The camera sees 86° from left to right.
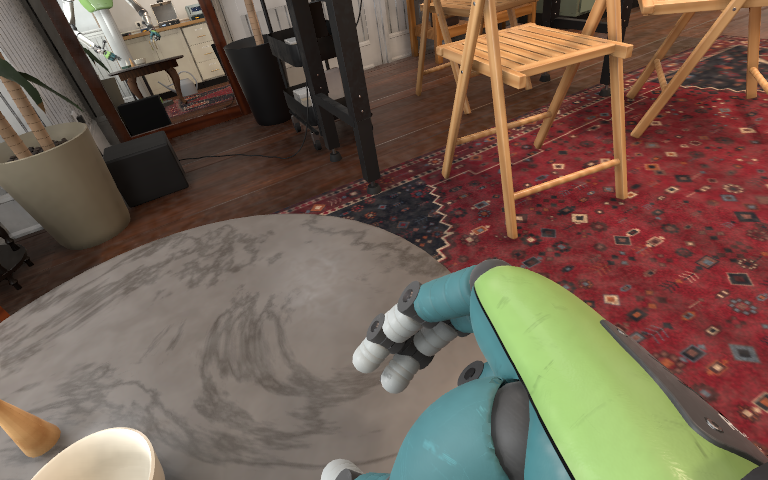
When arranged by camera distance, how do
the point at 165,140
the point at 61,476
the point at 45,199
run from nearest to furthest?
the point at 61,476 → the point at 45,199 → the point at 165,140

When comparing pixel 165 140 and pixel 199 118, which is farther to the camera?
pixel 199 118

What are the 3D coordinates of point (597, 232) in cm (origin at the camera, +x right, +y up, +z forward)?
(63.2, 2.2, 121.5)

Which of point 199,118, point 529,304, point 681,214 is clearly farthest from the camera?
point 199,118

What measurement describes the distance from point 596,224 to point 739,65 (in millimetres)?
1573

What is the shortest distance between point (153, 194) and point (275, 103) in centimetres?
82.7

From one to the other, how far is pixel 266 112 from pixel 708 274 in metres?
2.085

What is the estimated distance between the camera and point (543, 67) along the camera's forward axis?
3.479ft

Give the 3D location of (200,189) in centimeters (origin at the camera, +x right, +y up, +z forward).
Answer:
(-82.0, 22.6, 183.5)

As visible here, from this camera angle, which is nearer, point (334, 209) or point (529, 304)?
point (529, 304)

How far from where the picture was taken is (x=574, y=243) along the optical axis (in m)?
1.192

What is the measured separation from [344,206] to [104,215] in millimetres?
914

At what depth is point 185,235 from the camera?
698 mm

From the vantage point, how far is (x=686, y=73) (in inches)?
55.59

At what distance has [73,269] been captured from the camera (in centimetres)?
148.1

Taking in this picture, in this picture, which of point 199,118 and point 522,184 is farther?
point 199,118

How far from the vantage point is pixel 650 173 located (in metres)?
1.411

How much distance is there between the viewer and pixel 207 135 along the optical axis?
93.16 inches

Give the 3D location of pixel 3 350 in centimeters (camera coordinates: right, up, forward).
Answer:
(-50.2, -14.6, 54.1)

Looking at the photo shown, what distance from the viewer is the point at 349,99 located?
135.0 cm

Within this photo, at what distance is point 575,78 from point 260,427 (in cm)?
239.6

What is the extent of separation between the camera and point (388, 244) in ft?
1.958

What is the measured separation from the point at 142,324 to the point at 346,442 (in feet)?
1.103
